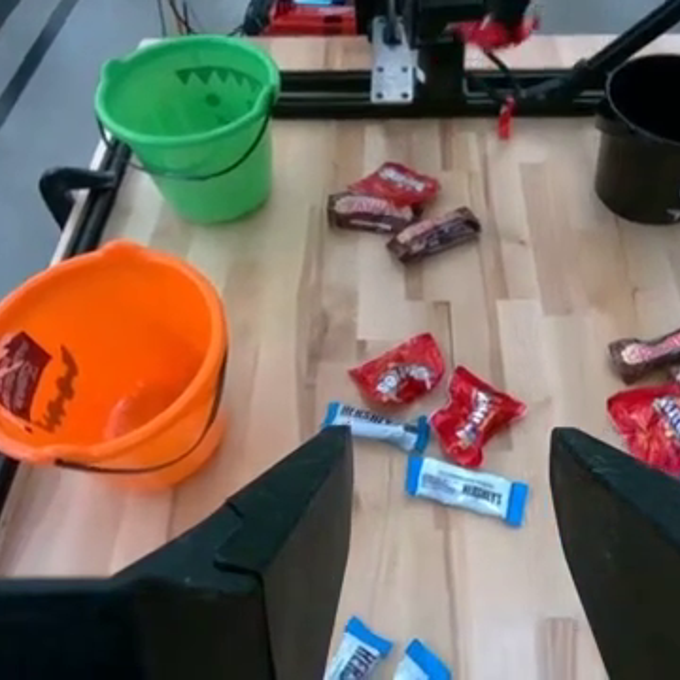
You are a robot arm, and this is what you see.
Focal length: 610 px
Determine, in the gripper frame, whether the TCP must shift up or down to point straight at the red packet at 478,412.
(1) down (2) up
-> 1
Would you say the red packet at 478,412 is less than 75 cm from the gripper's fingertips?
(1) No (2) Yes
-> 2
